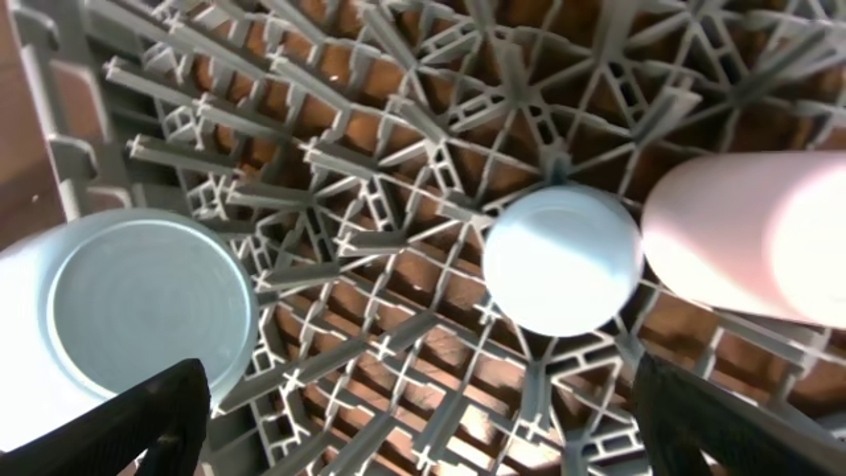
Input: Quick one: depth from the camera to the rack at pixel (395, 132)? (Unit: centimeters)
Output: Approximately 29.3 centimeters.
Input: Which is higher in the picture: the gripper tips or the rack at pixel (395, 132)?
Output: The rack at pixel (395, 132) is higher in the picture.
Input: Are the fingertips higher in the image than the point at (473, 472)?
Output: Yes.
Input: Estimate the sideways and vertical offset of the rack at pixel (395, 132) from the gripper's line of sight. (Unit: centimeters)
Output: Slide 1.7 centimeters to the left and 1.3 centimeters up.
